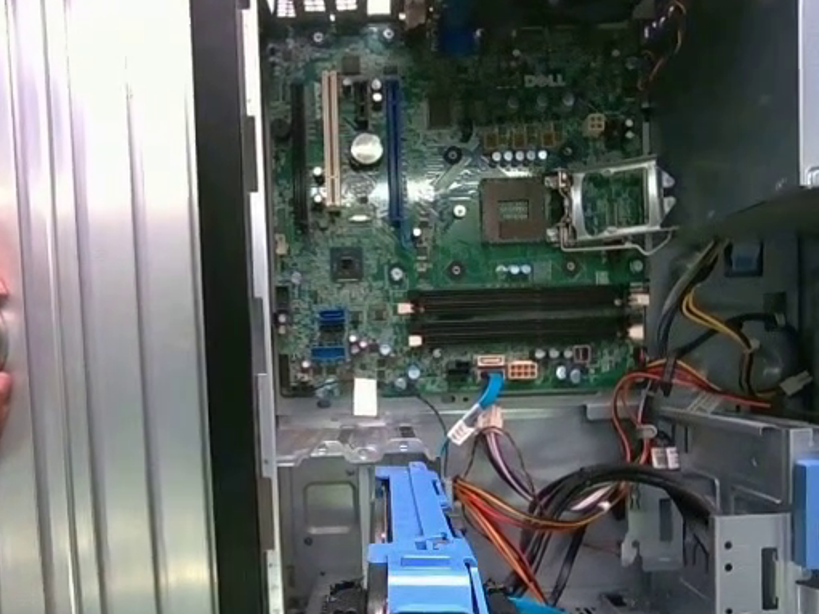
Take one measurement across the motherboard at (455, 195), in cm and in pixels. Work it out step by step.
Physical size ≈ 21.8 cm
Opposite edges: (453, 55), (460, 392)
Apparent size = √((460 − 453)² + (392 − 55)²) = 337 px
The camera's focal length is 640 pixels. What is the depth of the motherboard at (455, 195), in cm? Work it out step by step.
Distance = focal length × physical size / apparent size = 640 × 21.8 / 337 = 41.4 cm
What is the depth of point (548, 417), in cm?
42.8
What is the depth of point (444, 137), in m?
0.41
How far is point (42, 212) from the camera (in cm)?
43.1
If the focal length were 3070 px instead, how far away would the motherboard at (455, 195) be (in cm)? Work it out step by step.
Distance = focal length × physical size / apparent size = 3070 × 21.8 / 337 = 198.6 cm
